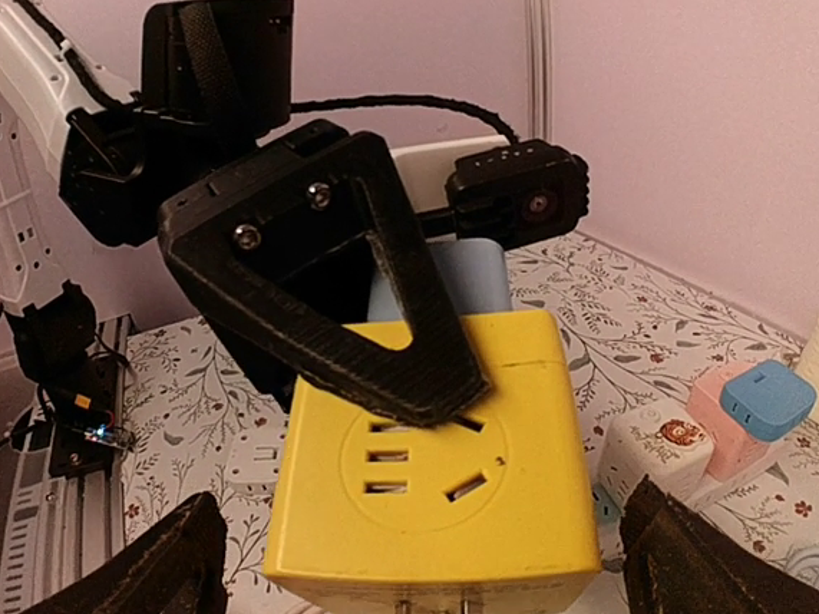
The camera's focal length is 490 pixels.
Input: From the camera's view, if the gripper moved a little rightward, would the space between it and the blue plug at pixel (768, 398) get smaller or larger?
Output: Smaller.
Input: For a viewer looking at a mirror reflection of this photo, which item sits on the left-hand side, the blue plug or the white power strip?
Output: The blue plug.
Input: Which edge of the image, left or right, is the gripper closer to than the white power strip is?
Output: Right.
